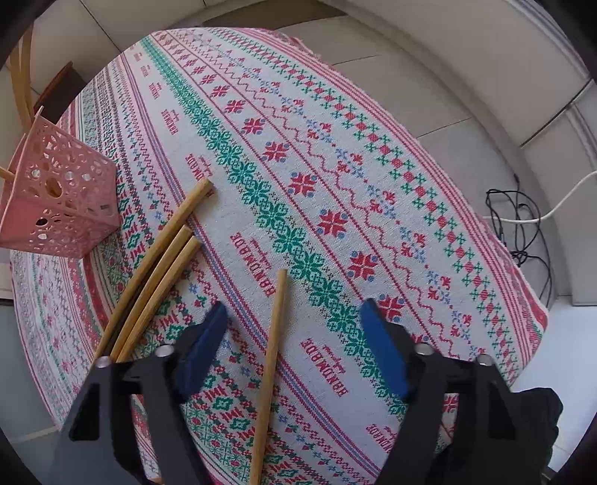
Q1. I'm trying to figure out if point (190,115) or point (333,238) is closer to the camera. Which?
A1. point (333,238)

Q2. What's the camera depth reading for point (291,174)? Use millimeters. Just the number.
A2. 131

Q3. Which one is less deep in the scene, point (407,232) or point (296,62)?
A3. point (407,232)

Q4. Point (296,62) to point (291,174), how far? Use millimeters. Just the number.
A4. 116

